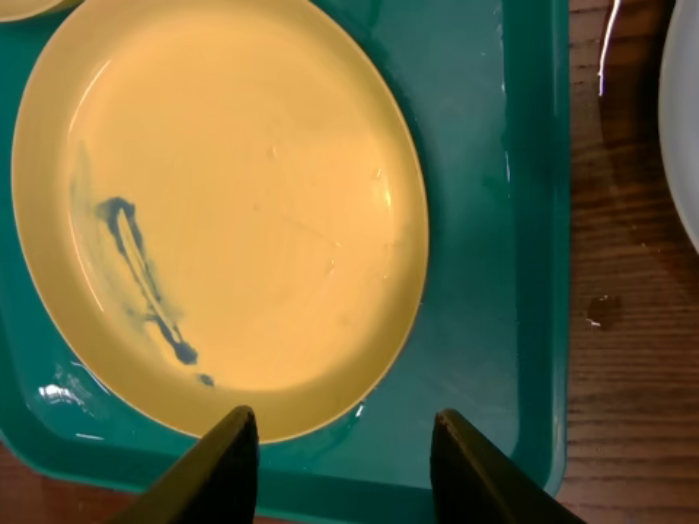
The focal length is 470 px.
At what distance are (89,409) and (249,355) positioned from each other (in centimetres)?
11.3

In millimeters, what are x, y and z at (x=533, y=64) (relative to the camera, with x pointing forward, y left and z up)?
(148, -58, 62)

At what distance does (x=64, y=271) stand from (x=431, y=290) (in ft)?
0.57

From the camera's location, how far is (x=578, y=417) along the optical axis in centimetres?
17.4

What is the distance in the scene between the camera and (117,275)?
221 mm

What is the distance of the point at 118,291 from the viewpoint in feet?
0.73

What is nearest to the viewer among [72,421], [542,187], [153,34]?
[542,187]

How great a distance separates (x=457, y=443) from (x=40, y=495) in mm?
321

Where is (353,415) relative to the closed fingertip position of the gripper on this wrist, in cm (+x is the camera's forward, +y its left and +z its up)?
(10.8, -0.3, -3.1)

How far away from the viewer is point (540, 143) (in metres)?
0.15

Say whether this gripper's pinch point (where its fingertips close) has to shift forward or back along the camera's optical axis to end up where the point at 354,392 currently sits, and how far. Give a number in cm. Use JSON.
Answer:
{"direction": "forward", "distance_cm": 9.4}

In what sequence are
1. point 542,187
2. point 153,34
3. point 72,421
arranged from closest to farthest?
point 542,187
point 153,34
point 72,421

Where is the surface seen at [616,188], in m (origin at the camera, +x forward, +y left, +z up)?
(0.154, -0.087, 0.024)

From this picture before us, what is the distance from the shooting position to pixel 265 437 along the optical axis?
0.673ft

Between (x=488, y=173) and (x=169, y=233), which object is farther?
(x=169, y=233)

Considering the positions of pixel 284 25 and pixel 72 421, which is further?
pixel 72 421

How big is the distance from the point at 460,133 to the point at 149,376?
0.587ft

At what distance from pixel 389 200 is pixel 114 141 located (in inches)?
4.94

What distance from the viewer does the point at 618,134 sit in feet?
0.49

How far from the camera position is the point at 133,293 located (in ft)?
0.73

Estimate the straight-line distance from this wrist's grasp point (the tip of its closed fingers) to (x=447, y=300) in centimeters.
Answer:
9.5

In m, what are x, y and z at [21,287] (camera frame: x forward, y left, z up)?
(0.247, 0.175, -0.014)

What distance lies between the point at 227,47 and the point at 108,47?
0.183 ft

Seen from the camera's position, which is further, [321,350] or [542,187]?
[321,350]

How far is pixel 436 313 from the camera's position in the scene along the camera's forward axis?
0.595 feet

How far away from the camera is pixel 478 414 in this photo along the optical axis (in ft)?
0.61

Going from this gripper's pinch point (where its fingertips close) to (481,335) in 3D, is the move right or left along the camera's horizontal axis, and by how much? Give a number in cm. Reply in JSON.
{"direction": "right", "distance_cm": 5.1}
